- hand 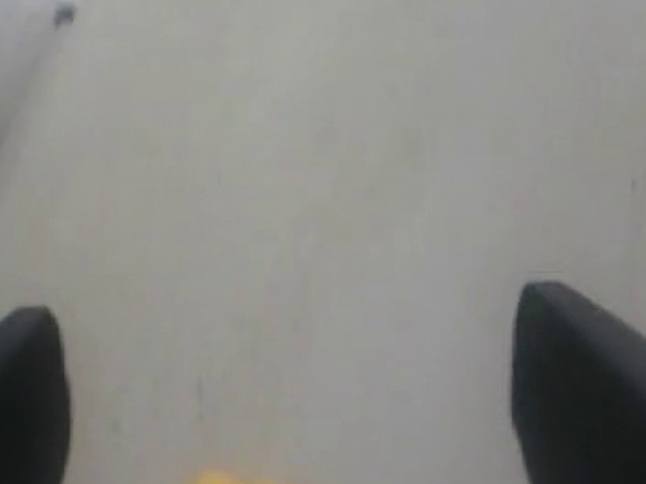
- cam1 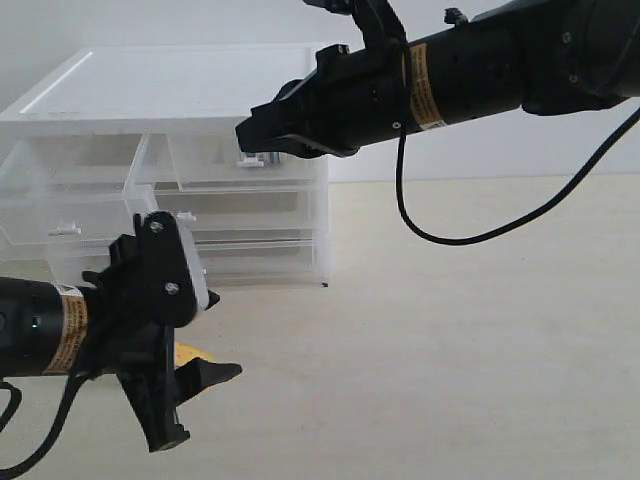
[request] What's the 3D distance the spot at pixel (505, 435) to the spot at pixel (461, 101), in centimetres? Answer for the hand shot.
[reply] 15.8
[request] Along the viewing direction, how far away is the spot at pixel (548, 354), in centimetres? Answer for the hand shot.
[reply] 11.1
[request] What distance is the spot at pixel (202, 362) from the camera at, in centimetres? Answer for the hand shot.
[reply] 25.5
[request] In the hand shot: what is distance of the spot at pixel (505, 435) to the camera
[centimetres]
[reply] 10.9
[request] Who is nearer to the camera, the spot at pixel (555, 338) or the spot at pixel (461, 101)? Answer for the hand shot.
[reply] spot at pixel (555, 338)
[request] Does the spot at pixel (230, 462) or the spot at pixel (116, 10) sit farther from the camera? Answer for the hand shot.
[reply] spot at pixel (116, 10)
